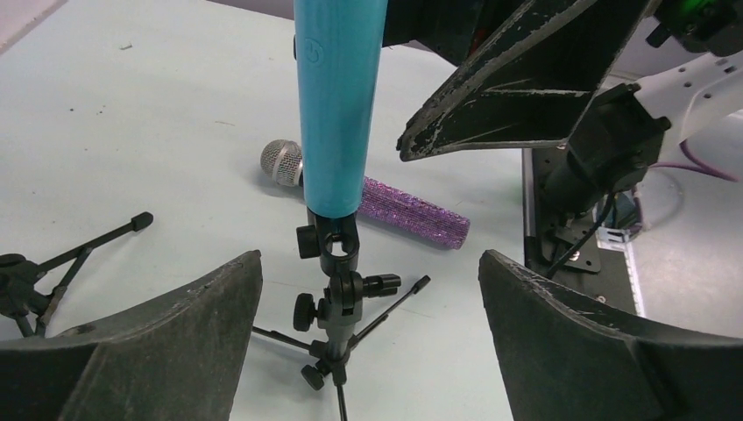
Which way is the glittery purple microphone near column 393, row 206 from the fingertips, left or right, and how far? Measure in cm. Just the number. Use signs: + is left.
-2.3
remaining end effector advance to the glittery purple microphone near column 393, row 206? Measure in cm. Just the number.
18.2
